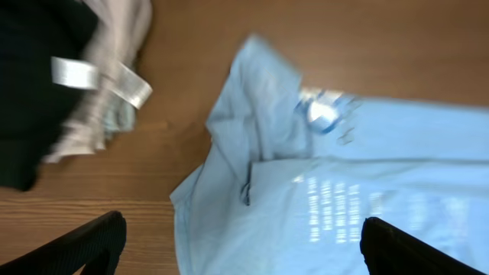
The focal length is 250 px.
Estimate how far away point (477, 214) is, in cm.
37.2
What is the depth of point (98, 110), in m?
0.315
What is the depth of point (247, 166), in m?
0.380
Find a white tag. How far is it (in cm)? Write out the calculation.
Pixel: (75, 73)
Edge pixels: (72, 87), (76, 60)
Size in pixels = sqrt((76 - 72)^2 + (87 - 60)^2) = 27 px
Actual size: about 2.9 cm
Depth = focal length * actual size / size in pixels = 250 * 2.9 / 27 = 26.9 cm
